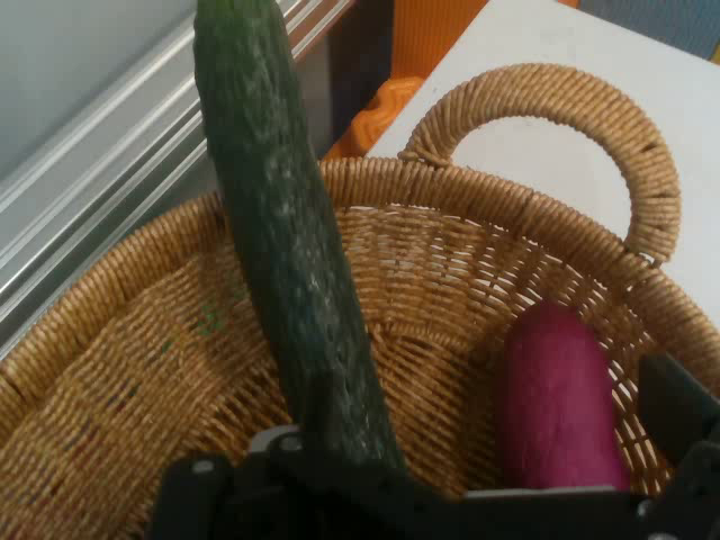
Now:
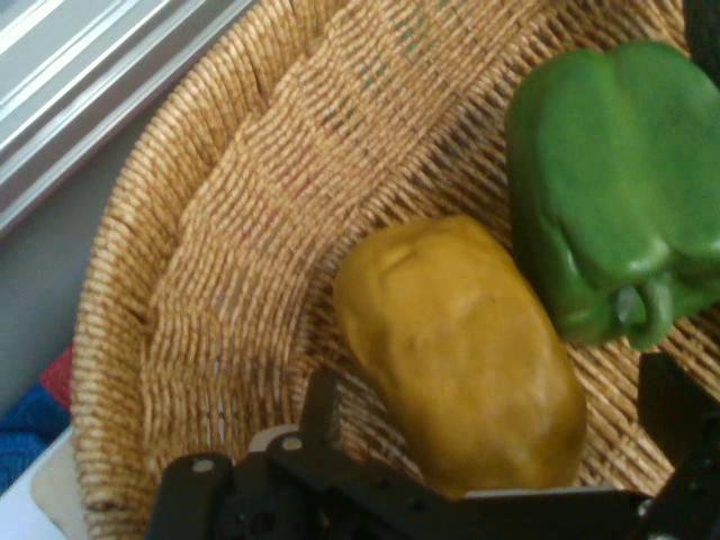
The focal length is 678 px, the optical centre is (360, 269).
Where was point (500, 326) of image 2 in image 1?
out of view
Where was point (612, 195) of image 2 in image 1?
out of view
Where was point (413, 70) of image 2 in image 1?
[87, 481]
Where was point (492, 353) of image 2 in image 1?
out of view
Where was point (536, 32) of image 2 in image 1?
[211, 415]
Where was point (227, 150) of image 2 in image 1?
out of view
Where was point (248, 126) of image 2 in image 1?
out of view
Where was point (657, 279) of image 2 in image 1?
out of view
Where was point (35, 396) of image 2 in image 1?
out of view
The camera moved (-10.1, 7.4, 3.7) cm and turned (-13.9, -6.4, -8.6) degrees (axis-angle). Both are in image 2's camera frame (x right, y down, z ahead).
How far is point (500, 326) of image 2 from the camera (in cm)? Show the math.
In image 1: out of view, so can't triangulate
Depth by eye ≈ 18.5 cm
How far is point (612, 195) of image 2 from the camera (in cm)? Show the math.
In image 1: out of view, so can't triangulate
Depth by eye ≈ 18.3 cm
